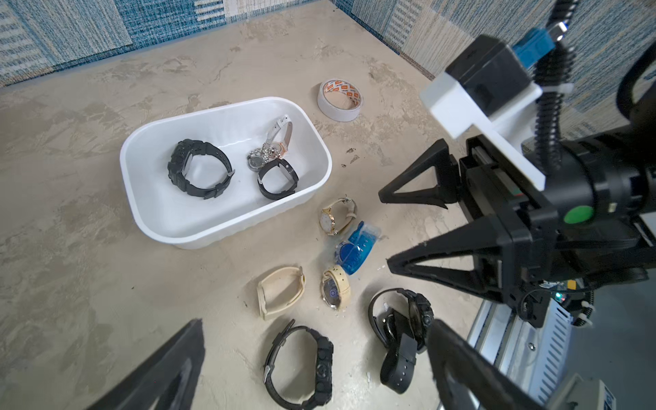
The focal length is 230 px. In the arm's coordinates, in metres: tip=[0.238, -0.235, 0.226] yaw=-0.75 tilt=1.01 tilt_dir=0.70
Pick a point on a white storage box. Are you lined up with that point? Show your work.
White storage box: at (185, 221)
Going straight down, the gripper lands at: (283, 337)
Offset right in the picture ≈ -0.138 m
Offset up in the picture ≈ 0.125 m
Picture right, in the arm's axes = (cos(yaw), sin(yaw)) = (cos(-0.75), sin(-0.75)) = (0.732, -0.682)
Picture up, in the arm's axes = (-sin(yaw), cos(yaw)) = (0.682, 0.732)
Move = offset right · picture right + offset up · picture up = -0.138 · (0.732, -0.682) + 0.125 · (0.682, 0.732) = (-0.016, 0.186) m
Goal = tip + move = (0.238, -0.235) + (-0.016, 0.186) = (0.222, -0.049) m
Distance to move = √((-0.016)² + 0.186²) = 0.187 m
Lined up (within 0.02 m)? 0.187 ≥ 0.02, so no
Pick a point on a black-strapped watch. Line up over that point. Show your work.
Black-strapped watch: at (322, 395)
Going straight down, the gripper lands at: (283, 337)
Offset right in the picture ≈ 0.039 m
Offset up in the picture ≈ -0.046 m
Picture right, in the arm's axes = (cos(yaw), sin(yaw)) = (cos(-0.75), sin(-0.75)) = (0.732, -0.682)
Picture up, in the arm's axes = (-sin(yaw), cos(yaw)) = (0.682, 0.732)
Move = offset right · picture right + offset up · picture up = 0.039 · (0.732, -0.682) + (-0.046) · (0.682, 0.732) = (-0.003, -0.060) m
Goal = tip + move = (0.238, -0.235) + (-0.003, -0.060) = (0.235, -0.295) m
Distance to move = √((-0.003)² + (-0.060)²) = 0.060 m
Lined up already (within 0.02 m)? 0.060 ≥ 0.02, so no
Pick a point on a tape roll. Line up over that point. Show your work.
Tape roll: at (342, 114)
Going straight down, the gripper lands at: (283, 337)
Offset right in the picture ≈ 0.085 m
Offset up in the picture ≈ 0.346 m
Picture right, in the arm's axes = (cos(yaw), sin(yaw)) = (cos(-0.75), sin(-0.75)) = (0.732, -0.682)
Picture up, in the arm's axes = (-sin(yaw), cos(yaw)) = (0.682, 0.732)
Move = offset right · picture right + offset up · picture up = 0.085 · (0.732, -0.682) + 0.346 · (0.682, 0.732) = (0.298, 0.195) m
Goal = tip + move = (0.238, -0.235) + (0.298, 0.195) = (0.536, -0.040) m
Distance to move = √(0.298² + 0.195²) = 0.356 m
Lined up already (within 0.02 m)? 0.356 ≥ 0.02, so no
